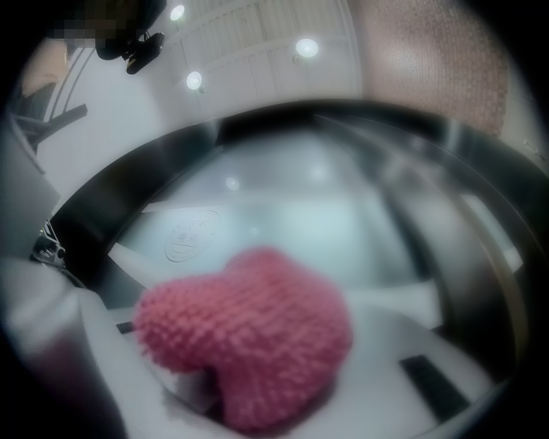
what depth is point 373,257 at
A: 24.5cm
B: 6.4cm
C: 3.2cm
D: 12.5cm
D
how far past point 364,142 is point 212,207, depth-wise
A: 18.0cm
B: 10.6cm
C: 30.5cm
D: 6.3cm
B
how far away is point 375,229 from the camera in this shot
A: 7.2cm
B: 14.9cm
B
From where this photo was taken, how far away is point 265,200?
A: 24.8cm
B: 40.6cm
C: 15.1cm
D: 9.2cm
A
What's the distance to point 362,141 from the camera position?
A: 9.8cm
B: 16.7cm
B
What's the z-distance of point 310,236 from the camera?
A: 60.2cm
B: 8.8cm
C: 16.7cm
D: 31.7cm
C
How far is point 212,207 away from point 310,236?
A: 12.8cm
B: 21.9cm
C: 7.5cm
B
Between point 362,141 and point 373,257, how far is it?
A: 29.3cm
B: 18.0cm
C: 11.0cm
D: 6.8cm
B
